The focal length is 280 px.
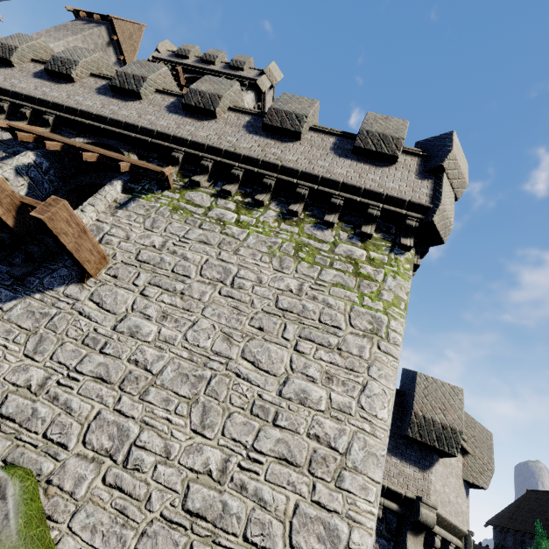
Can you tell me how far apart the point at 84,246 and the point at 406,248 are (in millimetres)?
7298

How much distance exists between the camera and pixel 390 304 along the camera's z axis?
6162 mm

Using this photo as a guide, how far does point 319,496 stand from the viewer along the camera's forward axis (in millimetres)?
4175

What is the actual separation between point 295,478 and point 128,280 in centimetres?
507

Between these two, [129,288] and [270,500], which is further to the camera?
[129,288]

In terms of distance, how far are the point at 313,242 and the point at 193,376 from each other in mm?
4166

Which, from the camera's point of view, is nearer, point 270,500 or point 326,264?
point 270,500

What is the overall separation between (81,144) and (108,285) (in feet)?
17.9

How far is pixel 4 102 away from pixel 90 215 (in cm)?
708

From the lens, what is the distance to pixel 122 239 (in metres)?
6.93

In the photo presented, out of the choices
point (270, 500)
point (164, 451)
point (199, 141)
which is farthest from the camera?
point (199, 141)

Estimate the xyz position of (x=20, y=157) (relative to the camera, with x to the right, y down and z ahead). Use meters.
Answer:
(-7.49, -3.47, 8.34)

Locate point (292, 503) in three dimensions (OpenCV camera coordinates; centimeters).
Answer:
(26, 338, 412)

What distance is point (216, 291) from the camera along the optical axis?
6.18 metres

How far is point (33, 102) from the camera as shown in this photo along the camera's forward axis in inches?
387

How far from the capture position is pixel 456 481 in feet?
27.9

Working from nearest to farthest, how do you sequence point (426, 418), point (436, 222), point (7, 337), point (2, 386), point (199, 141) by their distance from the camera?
point (2, 386)
point (7, 337)
point (436, 222)
point (426, 418)
point (199, 141)

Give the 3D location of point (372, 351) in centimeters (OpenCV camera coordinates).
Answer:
(194, 152, 551)

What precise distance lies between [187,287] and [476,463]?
10.8 m

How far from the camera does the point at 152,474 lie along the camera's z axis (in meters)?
4.26

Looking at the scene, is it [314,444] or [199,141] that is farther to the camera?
[199,141]

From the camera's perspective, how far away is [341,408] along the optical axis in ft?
16.0

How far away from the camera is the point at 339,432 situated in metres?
4.67
